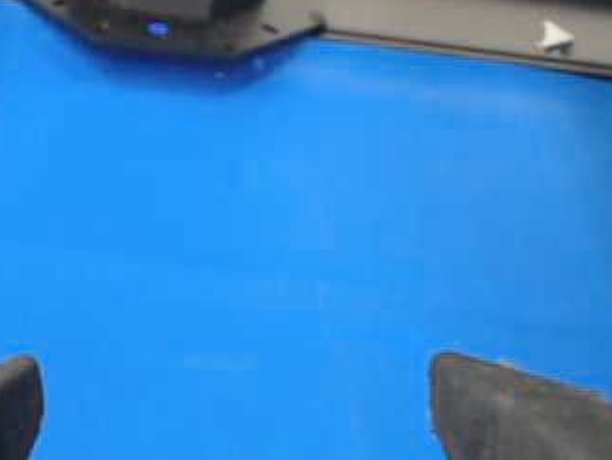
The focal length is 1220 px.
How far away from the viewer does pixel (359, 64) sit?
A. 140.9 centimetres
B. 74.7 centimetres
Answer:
B
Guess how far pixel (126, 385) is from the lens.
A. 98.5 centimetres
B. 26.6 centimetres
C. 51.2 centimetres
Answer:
C
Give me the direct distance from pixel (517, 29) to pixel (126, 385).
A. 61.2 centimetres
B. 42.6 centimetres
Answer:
B
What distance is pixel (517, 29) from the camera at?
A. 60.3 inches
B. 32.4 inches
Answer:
B
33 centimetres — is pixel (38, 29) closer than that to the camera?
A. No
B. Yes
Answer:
A
